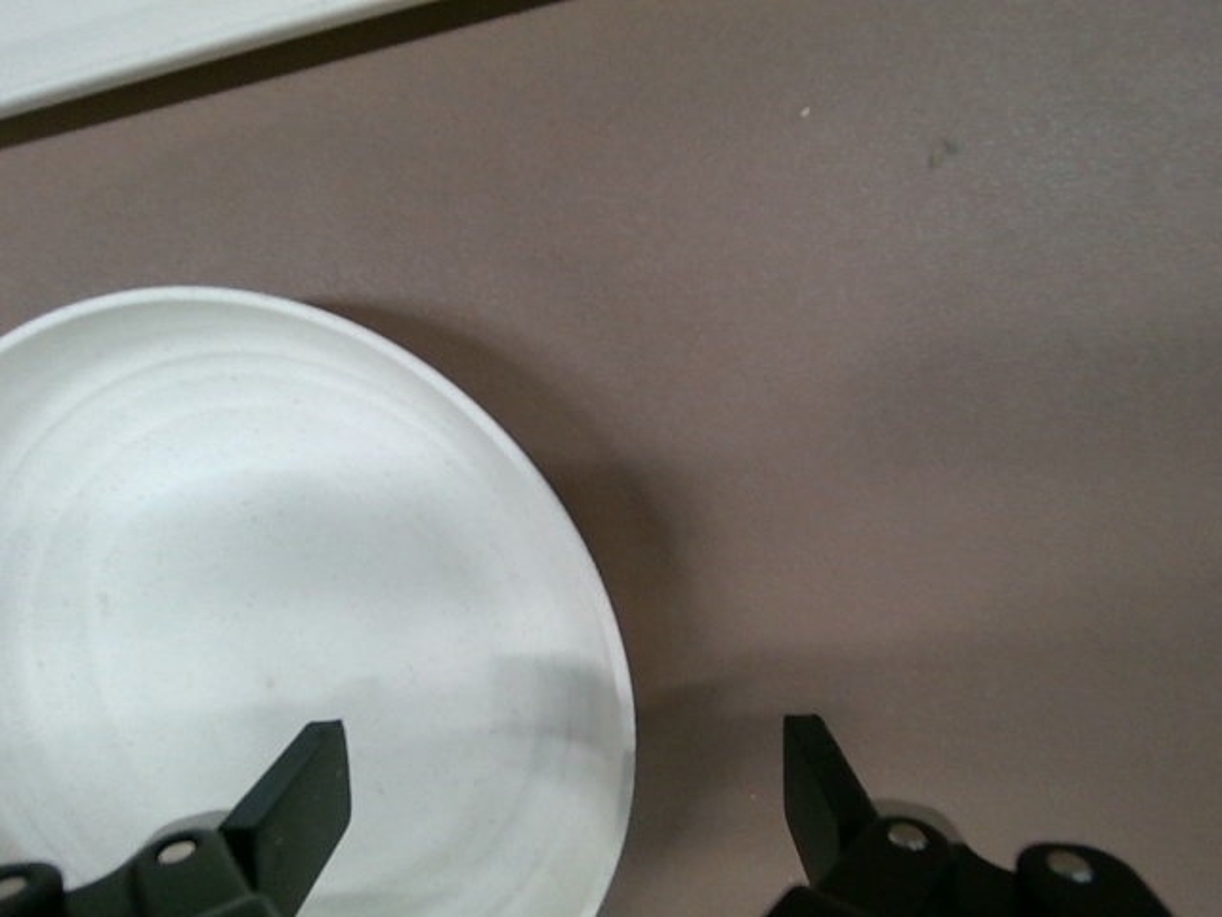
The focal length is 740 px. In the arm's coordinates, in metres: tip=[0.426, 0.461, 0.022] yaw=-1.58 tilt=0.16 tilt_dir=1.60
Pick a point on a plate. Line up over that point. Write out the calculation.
Plate: at (251, 575)
Going straight down, the gripper lands at: (574, 715)
Gap right in the image ≈ -0.085 m
Gap up in the image ≈ 0.028 m
Image right, in the arm's axes = (cos(yaw), sin(yaw)) = (cos(-1.58), sin(-1.58)) = (-0.009, -1.000)
Image up, in the arm's axes = (-sin(yaw), cos(yaw)) = (1.000, -0.009)
Move = gap right * image right + gap up * image up = -0.085 * (-0.009, -1.000) + 0.028 * (1.000, -0.009) = (0.029, 0.085) m
Goal = tip + move = (0.426, 0.461) + (0.029, 0.085) = (0.455, 0.546) m
Length of the move = sqrt(0.029^2 + 0.085^2) = 0.090 m
Lined up to begin with (within 0.02 m)? 0.090 >= 0.02, so no
